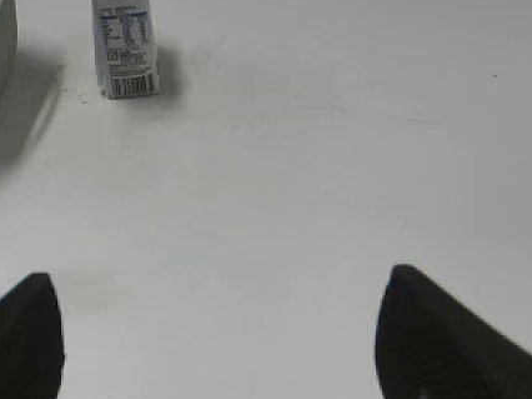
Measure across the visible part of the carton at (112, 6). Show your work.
Physical size: about 3.8 cm
Edge pixels: (91, 8), (149, 3)
Size in the image = sqrt((149 - 91)^2 + (8 - 3)^2) = 58 px
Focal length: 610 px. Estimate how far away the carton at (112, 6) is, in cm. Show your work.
Depth = focal length * physical size / size in the image = 610 * 3.8 / 58 = 40.0 cm
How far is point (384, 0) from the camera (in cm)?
55.7
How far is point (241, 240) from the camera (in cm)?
38.8
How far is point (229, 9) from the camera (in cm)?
54.1
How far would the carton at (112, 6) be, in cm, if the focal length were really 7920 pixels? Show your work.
Depth = focal length * physical size / size in the image = 7920 * 3.8 / 58 = 518.9 cm
